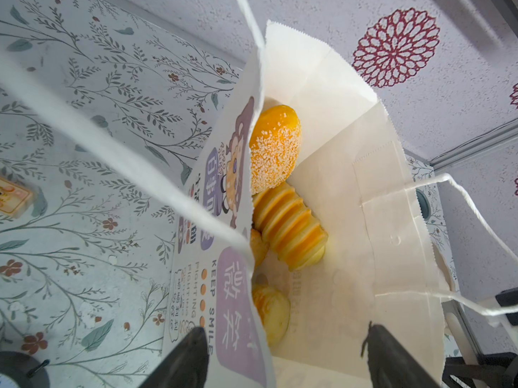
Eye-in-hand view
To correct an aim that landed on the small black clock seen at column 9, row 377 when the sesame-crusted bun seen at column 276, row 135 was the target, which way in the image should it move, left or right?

right

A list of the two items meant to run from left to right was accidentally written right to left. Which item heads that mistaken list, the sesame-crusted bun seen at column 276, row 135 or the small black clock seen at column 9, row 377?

the sesame-crusted bun

